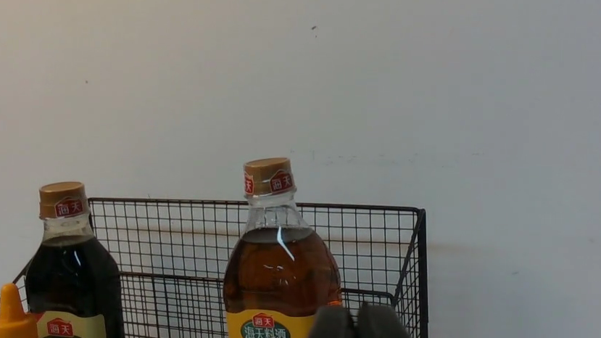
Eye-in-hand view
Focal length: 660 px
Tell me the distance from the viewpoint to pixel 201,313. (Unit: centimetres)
72.6 cm
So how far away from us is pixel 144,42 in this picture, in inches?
27.3 in
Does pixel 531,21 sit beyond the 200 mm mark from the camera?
yes
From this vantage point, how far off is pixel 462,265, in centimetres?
60.9 cm
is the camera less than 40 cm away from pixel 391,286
no
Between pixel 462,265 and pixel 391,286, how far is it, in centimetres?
7.2 cm
